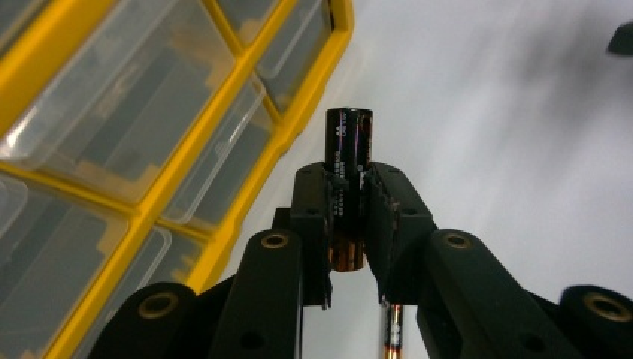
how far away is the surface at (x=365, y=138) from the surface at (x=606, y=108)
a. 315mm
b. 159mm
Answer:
a
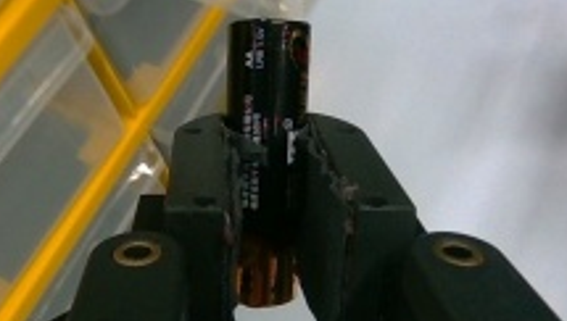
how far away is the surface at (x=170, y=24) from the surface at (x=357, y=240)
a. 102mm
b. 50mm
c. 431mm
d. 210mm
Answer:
d
